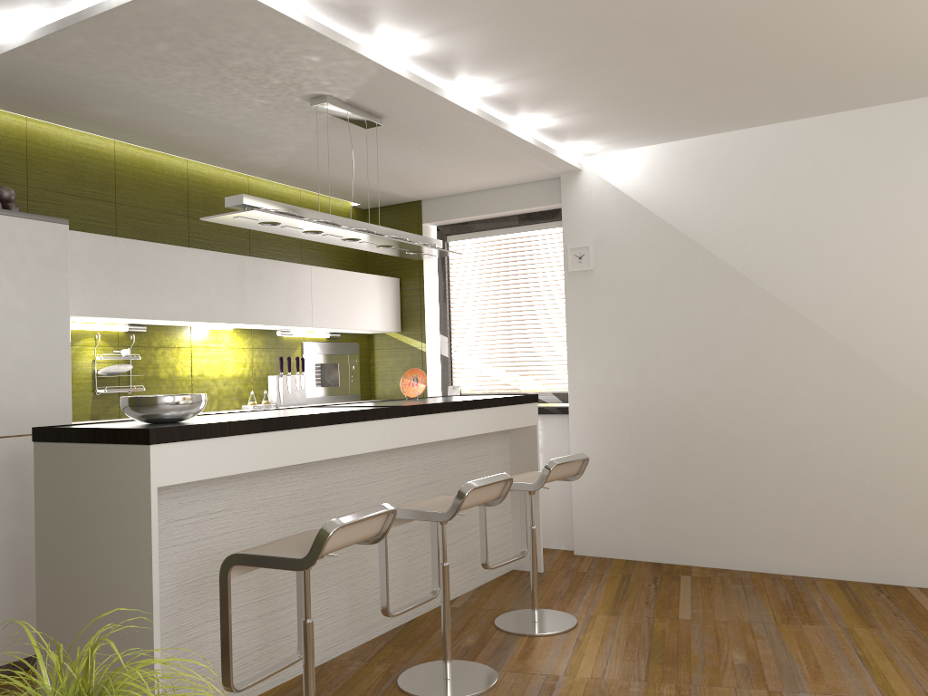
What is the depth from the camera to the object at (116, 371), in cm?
449.1
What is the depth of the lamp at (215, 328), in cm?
521.5
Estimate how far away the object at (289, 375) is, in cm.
559.0
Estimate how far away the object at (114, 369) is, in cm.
449.2
